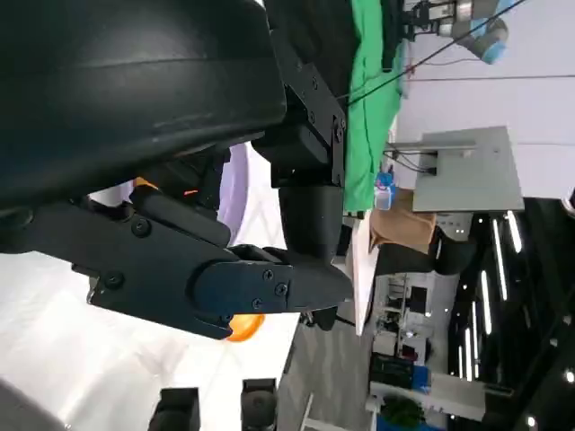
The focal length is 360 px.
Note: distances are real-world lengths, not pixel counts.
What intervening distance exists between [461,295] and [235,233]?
5.73m

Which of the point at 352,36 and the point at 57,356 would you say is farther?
the point at 352,36

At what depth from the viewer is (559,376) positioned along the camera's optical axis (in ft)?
10.95

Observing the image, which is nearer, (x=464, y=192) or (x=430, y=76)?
(x=464, y=192)

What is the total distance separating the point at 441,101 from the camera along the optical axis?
81.11 inches

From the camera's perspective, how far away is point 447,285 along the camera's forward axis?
5401mm

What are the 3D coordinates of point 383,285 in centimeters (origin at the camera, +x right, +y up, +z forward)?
(148.0, -113.0, 576.3)

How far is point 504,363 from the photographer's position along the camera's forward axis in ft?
14.95

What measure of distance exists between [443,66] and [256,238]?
1886mm

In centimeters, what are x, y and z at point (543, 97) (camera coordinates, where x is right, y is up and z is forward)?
(134.9, 64.6, 188.0)

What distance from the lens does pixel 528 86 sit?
187.8 centimetres

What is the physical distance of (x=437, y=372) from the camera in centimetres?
527.2

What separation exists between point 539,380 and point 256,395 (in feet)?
15.82

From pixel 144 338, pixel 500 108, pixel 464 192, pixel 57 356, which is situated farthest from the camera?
pixel 500 108

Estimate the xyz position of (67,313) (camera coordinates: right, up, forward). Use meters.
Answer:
(-0.159, -0.069, 0.249)

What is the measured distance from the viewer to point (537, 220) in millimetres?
4016

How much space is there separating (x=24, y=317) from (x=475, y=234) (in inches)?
241.68

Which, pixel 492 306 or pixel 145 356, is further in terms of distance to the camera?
pixel 492 306

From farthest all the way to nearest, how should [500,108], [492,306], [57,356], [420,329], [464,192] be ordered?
[420,329] > [492,306] > [500,108] > [464,192] > [57,356]

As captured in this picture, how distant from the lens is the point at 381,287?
577.8cm

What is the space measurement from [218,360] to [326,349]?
3.48m

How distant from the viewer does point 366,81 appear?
0.81m

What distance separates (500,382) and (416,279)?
5.665 ft
